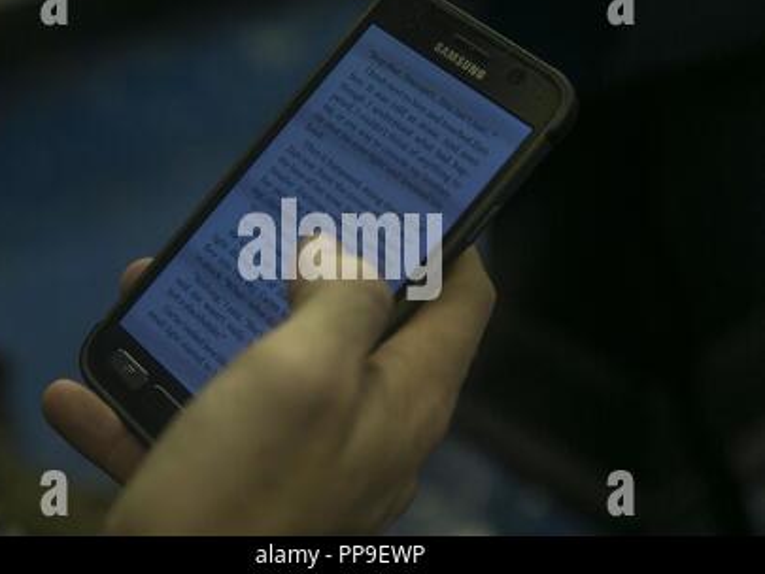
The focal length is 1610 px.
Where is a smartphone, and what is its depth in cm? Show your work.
Position in the image: (339, 159)
Edges: (93, 386), (516, 46)
Size in pixels = √((516 - 93)² + (386 - 46)²) = 543 px
Physical size ≈ 15.4 cm
Depth = focal length · physical size / size in pixels = 1610 · 15.4 / 543 = 45.7 cm
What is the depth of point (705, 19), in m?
0.524
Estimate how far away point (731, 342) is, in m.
0.586
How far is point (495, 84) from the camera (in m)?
0.445
